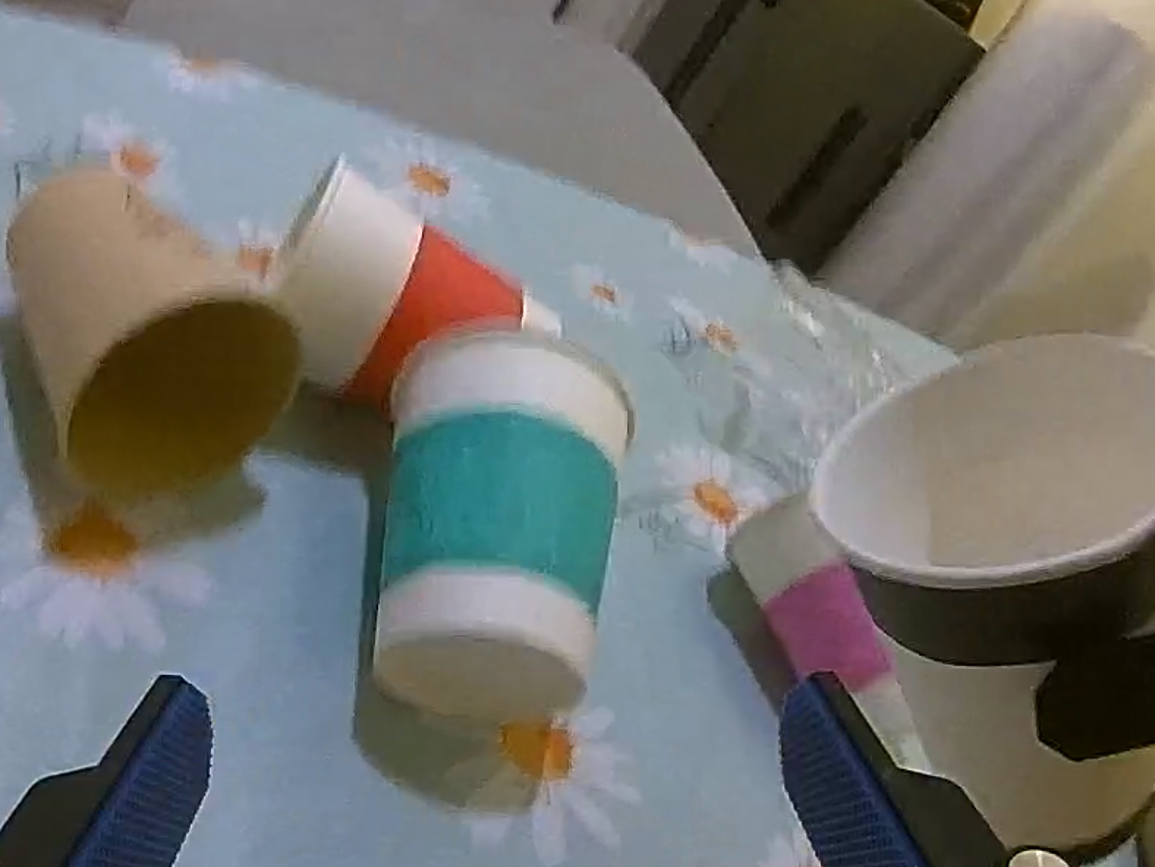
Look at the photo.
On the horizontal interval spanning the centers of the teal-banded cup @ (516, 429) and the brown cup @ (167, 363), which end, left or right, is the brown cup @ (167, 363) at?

Left

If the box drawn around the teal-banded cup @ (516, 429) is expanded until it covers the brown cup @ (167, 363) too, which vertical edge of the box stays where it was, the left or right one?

Right

